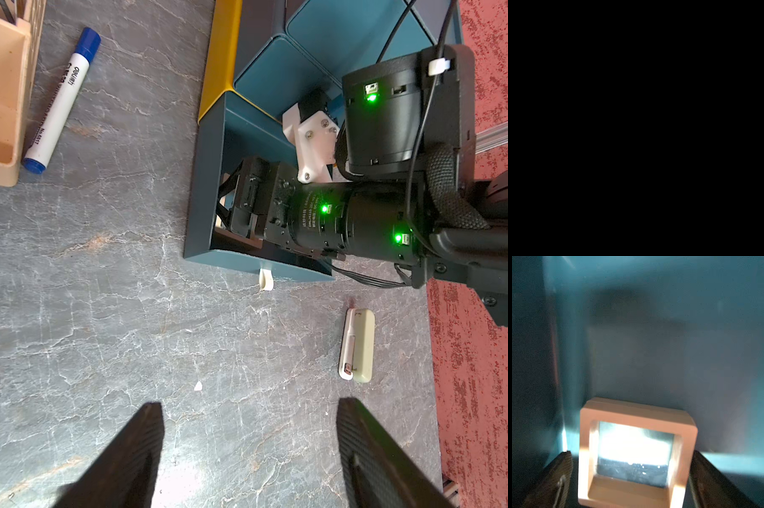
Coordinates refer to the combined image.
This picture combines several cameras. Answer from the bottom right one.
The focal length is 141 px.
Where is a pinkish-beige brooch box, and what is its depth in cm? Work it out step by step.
Pixel: (635, 412)
Edge pixels: (579, 452), (692, 455)
Apparent span = sqrt((692 - 579)^2 + (455 - 452)^2) = 113 px
Actual span: about 7.1 cm
Depth = focal length * actual span / apparent span = 141 * 7.1 / 113 = 8.9 cm
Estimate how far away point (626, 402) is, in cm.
10.3
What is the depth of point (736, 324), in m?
0.087
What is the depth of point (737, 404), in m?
0.096
